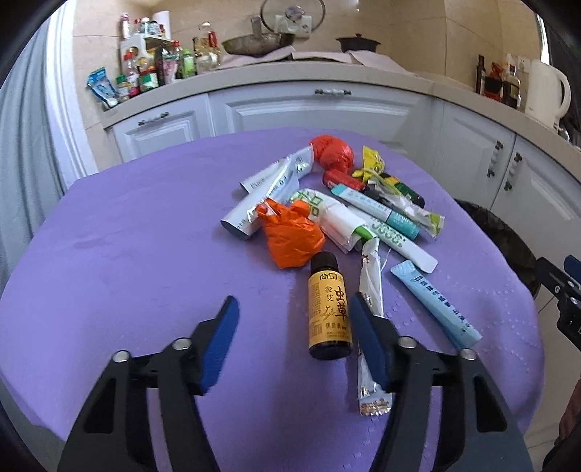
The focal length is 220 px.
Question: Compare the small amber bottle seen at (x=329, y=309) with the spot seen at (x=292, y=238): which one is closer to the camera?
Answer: Pretty sure it's the small amber bottle.

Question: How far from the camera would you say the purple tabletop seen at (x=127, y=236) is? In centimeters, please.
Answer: Looks like 20.3 cm.

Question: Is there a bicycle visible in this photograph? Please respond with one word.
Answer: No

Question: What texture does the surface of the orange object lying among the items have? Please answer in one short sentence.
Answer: Its surface is crumpled and wrinkled.

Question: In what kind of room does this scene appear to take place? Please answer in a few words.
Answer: A kitchen

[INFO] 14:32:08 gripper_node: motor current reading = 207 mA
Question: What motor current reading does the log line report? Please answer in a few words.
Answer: 207 mA

